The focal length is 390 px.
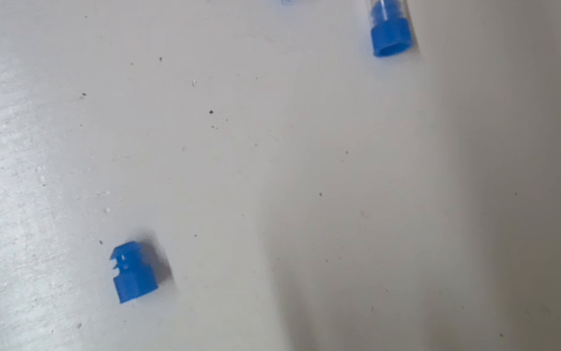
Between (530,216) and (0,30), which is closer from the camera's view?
(0,30)

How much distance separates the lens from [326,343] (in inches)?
6.99

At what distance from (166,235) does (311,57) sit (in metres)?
0.098

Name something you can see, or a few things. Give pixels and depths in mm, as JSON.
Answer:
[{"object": "loose stopper", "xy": [136, 271], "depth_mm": 154}]

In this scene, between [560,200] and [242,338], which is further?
[560,200]

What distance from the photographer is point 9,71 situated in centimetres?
15.8

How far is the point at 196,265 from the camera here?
16.9 cm

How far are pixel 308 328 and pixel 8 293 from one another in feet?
0.424

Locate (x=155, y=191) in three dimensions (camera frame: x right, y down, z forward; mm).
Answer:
(-55, 6, 167)

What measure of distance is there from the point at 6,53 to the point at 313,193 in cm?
14.4

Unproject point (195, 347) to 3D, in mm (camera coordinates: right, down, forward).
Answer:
(-37, 69, 168)

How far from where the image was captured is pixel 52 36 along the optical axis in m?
0.161

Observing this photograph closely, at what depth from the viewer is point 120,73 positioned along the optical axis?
0.542ft

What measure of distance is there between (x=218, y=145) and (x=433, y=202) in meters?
0.100

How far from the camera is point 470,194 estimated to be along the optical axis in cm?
19.1

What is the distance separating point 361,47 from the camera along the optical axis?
0.603 ft

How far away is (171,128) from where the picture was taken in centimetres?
16.8
